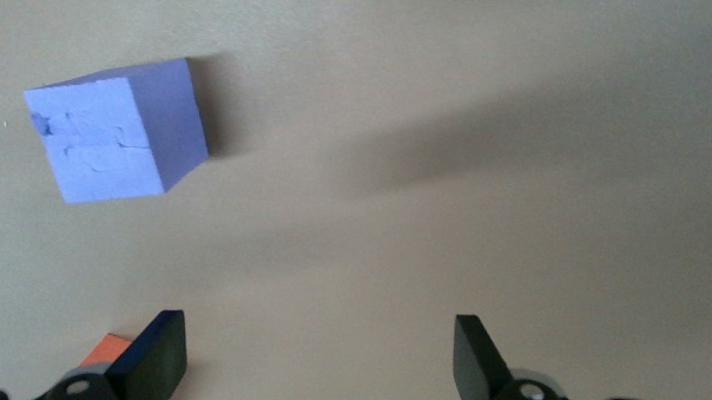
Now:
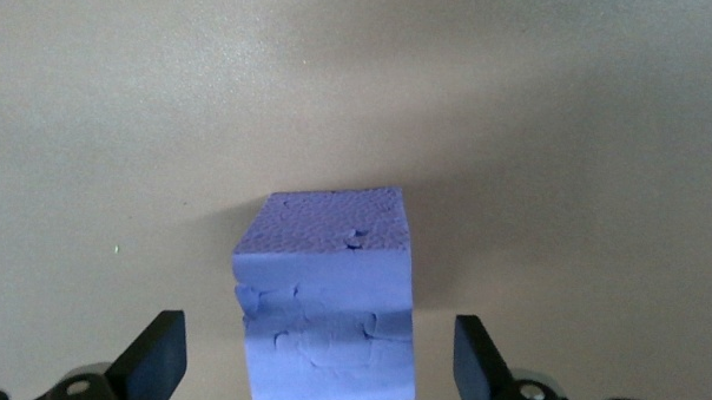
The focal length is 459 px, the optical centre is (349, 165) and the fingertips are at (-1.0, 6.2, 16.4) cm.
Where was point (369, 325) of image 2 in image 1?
[120, 136]
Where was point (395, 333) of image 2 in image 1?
[138, 141]
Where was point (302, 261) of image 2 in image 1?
[67, 91]
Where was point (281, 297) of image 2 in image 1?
[61, 120]
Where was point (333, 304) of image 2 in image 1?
[93, 122]
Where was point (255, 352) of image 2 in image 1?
[55, 162]
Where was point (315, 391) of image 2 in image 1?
[100, 189]
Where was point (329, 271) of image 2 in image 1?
[85, 98]
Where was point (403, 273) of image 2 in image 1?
[129, 94]
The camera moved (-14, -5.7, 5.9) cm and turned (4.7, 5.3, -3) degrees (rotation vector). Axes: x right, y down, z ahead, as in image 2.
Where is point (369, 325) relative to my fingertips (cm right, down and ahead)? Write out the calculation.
Match in image 1: (120, 136)
Lens distortion: small
Corrected for the turn = (120, 136) rotated by (-4.7, -5.3, 3) degrees = (66, 159)
Shift in x = 66 − 369 = -303 px
Pixels from centre = 66 − 349 = -283 px
Depth = (focal length × move right − pixels from centre × move ahead) / shift = (459 × (-14) − (-283) × 5.9) / (-303) = (-6426 − (-1669.7)) / (-303) = -4756.3 / (-303) = 15.7 cm
Right of the camera = (x − centre x) × depth / focal length = (369 − 349) × 15.7 / 459 = 0.7 cm
Down from the camera = (y − centre y) × depth / focal length = (325 − 165) × 15.7 / 459 = 5.5 cm
Offset = (right, down, depth) − fingertips = (0.7, 5.5, 15.7) − (-1.0, 6.2, 16.4) = (1.7, -0.7, -0.7) cm
Between the fingers? yes
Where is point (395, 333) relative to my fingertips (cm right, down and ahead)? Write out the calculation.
Match in image 1: (138, 141)
Lens distortion: small
Corrected for the turn = (138, 141) rotated by (-4.7, -5.3, 3) degrees = (85, 166)
Shift in x = 85 − 395 = -310 px
Pixels from centre = 85 − 349 = -264 px
Depth = (focal length × move right − pixels from centre × move ahead) / shift = (459 × (-14) − (-264) × 5.9) / (-310) = (-6426 − (-1557.6)) / (-310) = -4868.4 / (-310) = 15.7 cm
Right of the camera = (x − centre x) × depth / focal length = (395 − 349) × 15.7 / 459 = 1.6 cm
Down from the camera = (y − centre y) × depth / focal length = (333 − 165) × 15.7 / 459 = 5.7 cm
Offset = (right, down, depth) − fingertips = (1.6, 5.7, 15.7) − (-1.0, 6.2, 16.4) = (2.6, -0.5, -0.7) cm
Between the fingers? maybe
